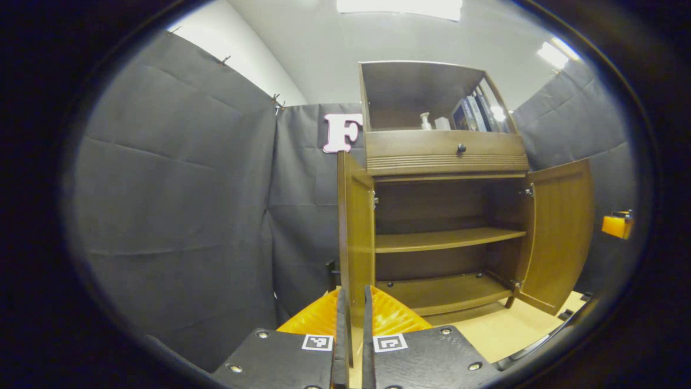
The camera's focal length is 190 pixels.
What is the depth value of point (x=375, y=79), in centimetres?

80.9 centimetres

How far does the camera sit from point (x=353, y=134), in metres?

1.276 metres

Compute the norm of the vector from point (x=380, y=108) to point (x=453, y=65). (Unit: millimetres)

550 millimetres

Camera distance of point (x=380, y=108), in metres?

1.033 metres

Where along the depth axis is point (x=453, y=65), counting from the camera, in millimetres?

600 millimetres

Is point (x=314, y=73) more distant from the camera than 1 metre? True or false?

true

